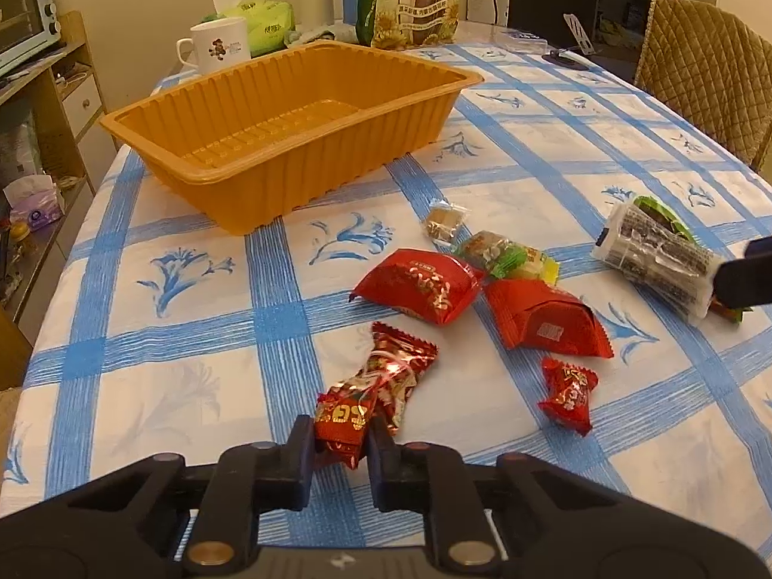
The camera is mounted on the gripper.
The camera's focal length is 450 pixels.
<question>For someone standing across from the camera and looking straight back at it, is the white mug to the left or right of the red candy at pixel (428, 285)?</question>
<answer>right</answer>
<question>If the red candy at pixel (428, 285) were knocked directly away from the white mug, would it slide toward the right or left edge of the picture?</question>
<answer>right</answer>
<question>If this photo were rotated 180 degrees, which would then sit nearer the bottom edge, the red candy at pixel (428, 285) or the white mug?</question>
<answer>the white mug</answer>
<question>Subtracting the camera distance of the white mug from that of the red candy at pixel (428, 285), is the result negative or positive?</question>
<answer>negative</answer>
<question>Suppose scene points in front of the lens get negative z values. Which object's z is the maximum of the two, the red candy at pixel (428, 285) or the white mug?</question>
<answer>the red candy</answer>
